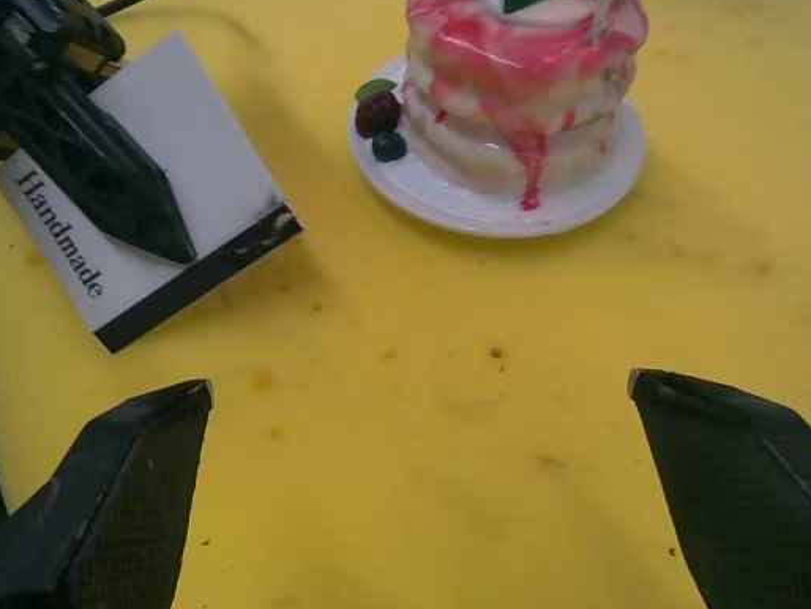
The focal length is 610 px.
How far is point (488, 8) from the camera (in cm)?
19.7
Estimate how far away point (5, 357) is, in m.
0.215
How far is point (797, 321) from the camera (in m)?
0.211
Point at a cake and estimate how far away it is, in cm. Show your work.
Position in the image: (510, 97)
Edge pixels: (403, 82), (631, 82)
Span in the image = 631 - 403 = 228 px
True span ≈ 8.2 cm
Distance from the camera = focal length × true span / span in the image = 610 × 8.2 / 228 = 21.9 cm
